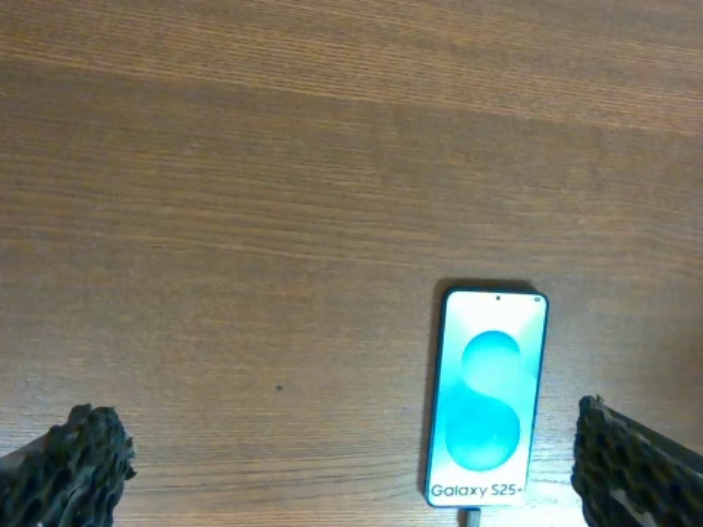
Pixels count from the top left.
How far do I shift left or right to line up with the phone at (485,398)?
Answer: 9.2cm to the right
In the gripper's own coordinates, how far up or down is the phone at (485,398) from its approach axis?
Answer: 15.7cm down
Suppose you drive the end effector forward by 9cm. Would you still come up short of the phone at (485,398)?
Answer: Yes
